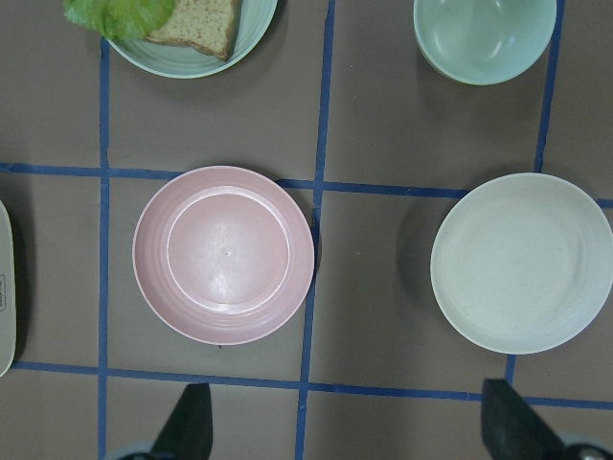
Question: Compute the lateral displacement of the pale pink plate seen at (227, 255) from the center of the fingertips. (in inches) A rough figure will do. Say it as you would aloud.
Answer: Left by four inches

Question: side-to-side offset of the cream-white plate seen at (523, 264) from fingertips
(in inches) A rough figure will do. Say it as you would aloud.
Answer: Right by nine inches

